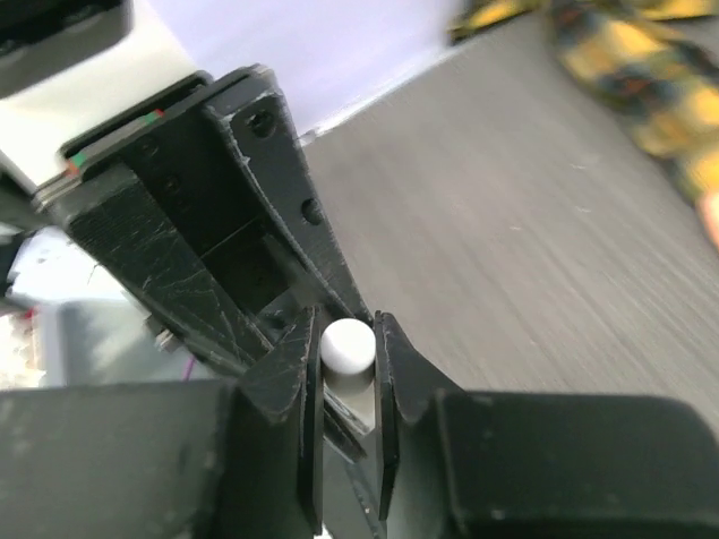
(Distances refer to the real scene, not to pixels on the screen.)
The spot at pixel (144, 102) and the spot at pixel (284, 229) sit about five centimetres from each other.
The spot at pixel (134, 182) lies at roughly eleven centimetres from the camera.
The estimated depth of the spot at pixel (234, 428) from the camera is four centimetres.
From the lens, the spot at pixel (103, 212) is about eleven centimetres away.
From the look of it, the spot at pixel (199, 25) is fifty centimetres from the camera.
From the lens, the spot at pixel (77, 151) is about twelve centimetres away.
Measured from the camera, the spot at pixel (284, 229) is fourteen centimetres away.
The spot at pixel (234, 428) and the spot at pixel (134, 182) are nine centimetres apart.
